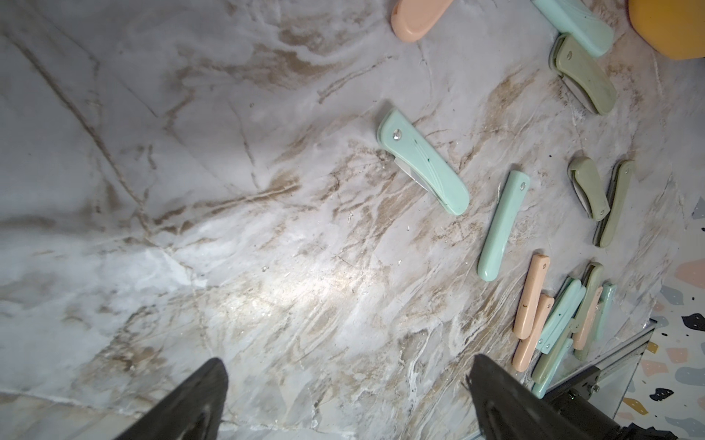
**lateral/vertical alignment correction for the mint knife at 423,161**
right: 0.05 metres, up: 0.05 metres

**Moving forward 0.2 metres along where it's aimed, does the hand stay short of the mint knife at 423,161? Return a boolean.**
false

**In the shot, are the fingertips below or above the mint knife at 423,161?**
below

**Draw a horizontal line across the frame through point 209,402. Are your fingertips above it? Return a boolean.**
true

